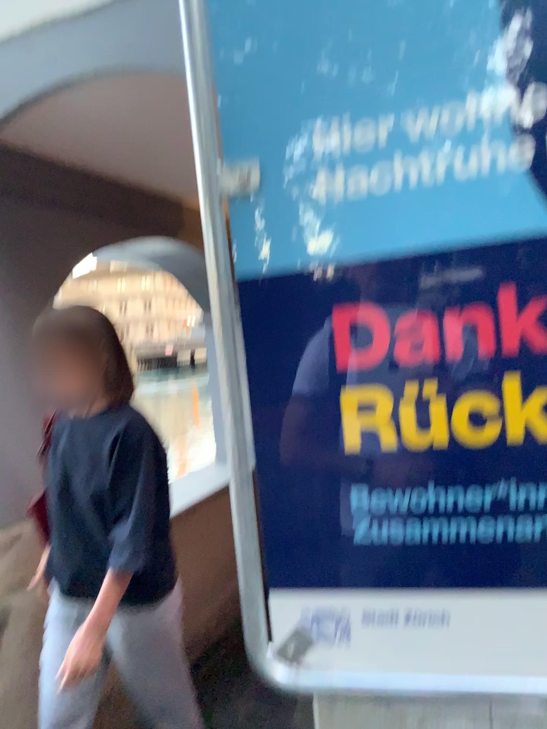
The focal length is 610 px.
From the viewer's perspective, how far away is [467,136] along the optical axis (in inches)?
26.1

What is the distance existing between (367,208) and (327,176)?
0.06m

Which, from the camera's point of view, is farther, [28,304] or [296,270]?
[28,304]

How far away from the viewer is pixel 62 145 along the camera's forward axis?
1.93 m

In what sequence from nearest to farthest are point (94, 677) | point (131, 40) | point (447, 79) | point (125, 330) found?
point (447, 79), point (131, 40), point (94, 677), point (125, 330)

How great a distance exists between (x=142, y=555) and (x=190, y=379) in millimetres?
2362

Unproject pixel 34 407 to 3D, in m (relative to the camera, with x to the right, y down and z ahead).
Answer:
(-0.84, 0.18, 2.15)

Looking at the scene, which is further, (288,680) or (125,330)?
(125,330)

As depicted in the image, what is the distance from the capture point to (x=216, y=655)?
10.1 ft

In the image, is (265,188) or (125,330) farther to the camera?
(125,330)

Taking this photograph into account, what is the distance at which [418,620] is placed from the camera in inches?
27.6

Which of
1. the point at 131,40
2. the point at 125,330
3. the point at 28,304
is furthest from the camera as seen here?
the point at 125,330

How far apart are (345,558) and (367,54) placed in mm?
572

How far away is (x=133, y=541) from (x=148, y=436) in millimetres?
279

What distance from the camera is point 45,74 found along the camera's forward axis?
5.50ft

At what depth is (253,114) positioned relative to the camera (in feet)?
2.40

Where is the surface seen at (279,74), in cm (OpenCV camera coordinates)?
(1, -33, 70)

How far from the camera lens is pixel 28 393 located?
215 centimetres

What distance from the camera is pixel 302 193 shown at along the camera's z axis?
0.71 metres

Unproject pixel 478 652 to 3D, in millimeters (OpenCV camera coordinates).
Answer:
(233, 334, 686)

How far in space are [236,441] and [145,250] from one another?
2275mm

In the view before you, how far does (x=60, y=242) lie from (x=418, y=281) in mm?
1965

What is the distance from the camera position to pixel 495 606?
2.24 ft
